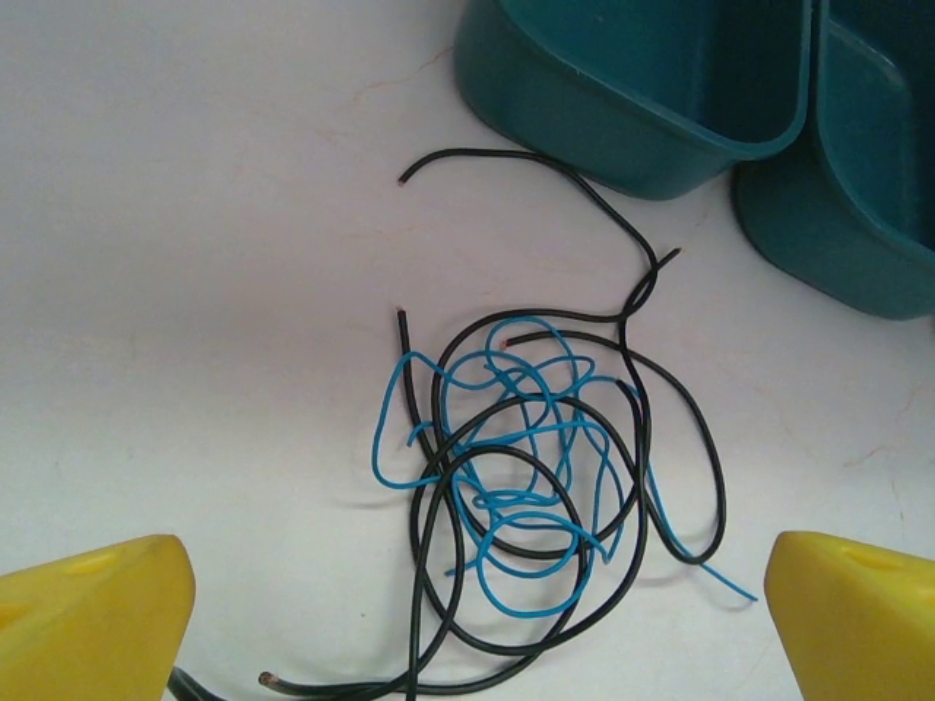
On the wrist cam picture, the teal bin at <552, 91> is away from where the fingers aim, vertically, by seven centimetres up.
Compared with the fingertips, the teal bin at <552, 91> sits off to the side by three centimetres right.
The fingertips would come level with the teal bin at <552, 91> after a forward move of eighteen centimetres.
